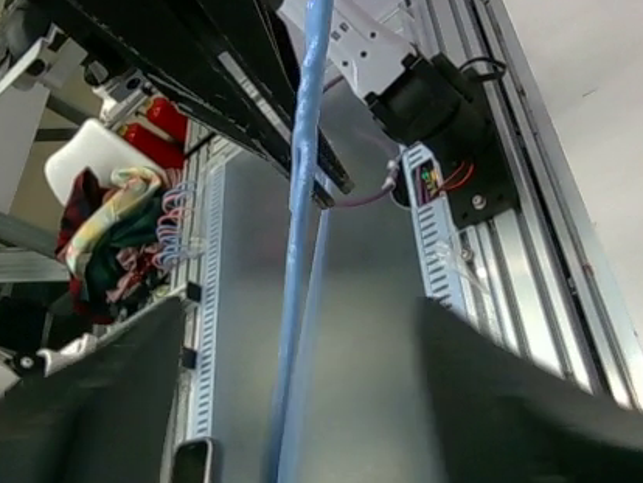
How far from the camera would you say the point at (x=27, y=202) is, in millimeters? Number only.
2543
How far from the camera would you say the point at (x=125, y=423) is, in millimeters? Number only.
90
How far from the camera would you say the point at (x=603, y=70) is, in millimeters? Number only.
579
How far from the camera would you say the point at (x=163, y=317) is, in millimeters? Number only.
125
